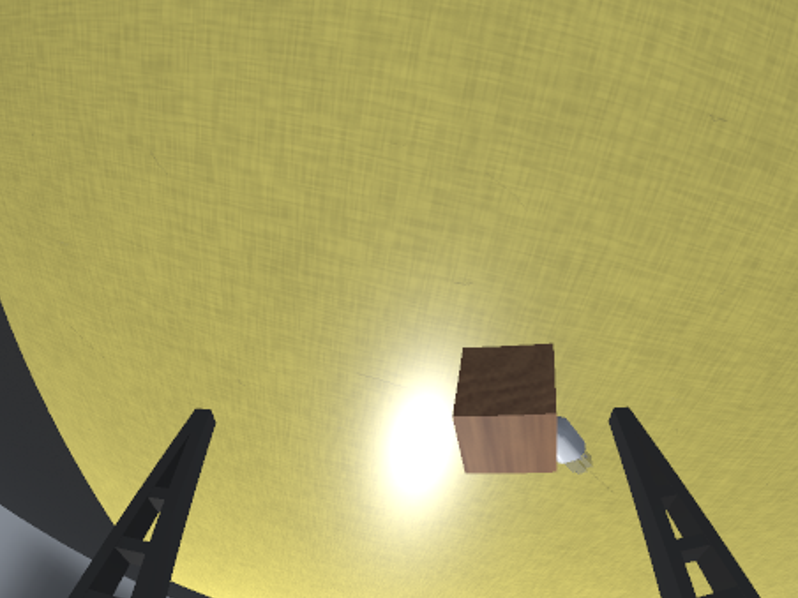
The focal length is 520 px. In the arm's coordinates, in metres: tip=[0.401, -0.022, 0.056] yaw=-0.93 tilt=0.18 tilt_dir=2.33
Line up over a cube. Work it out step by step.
Cube: pixel (507, 410)
Where the gripper would land: (454, 232)
Error right in the image: about 0.027 m
Error up in the image: about -0.054 m
Image right, in the arm's axes = (cos(yaw), sin(yaw)) = (cos(-0.93), sin(-0.93)) = (0.598, -0.802)
Image up, in the arm's axes = (-sin(yaw), cos(yaw)) = (0.802, 0.598)
Move = error right * image right + error up * image up = 0.027 * (0.598, -0.802) + (-0.054) * (0.802, 0.598) = (-0.027, -0.054) m
Target = tip + move = (0.401, -0.022) + (-0.027, -0.054) = (0.374, -0.076) m
Length of the move = sqrt((-0.027)^2 + (-0.054)^2) = 0.060 m
Lined up already (within 0.02 m)? 0.060 >= 0.02, so no
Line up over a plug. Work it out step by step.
Plug: pixel (571, 447)
Where the gripper would land: (454, 232)
Error right in the image: about 0.065 m
Error up in the image: about -0.107 m
Image right, in the arm's axes = (cos(yaw), sin(yaw)) = (cos(-0.93), sin(-0.93)) = (0.598, -0.802)
Image up, in the arm's axes = (-sin(yaw), cos(yaw)) = (0.802, 0.598)
Move = error right * image right + error up * image up = 0.065 * (0.598, -0.802) + (-0.107) * (0.802, 0.598) = (-0.047, -0.116) m
Target = tip + move = (0.401, -0.022) + (-0.047, -0.116) = (0.354, -0.138) m
Length of the move = sqrt((-0.047)^2 + (-0.116)^2) = 0.125 m
Lined up already (within 0.02 m)? 0.125 >= 0.02, so no
